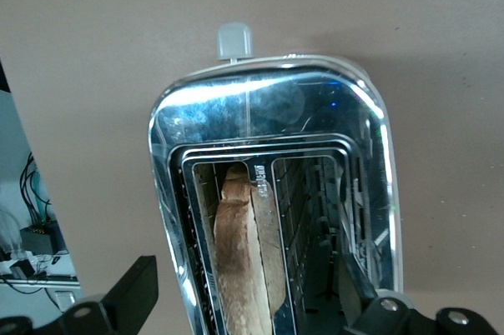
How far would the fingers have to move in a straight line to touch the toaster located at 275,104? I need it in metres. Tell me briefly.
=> Estimated at 0.085 m.
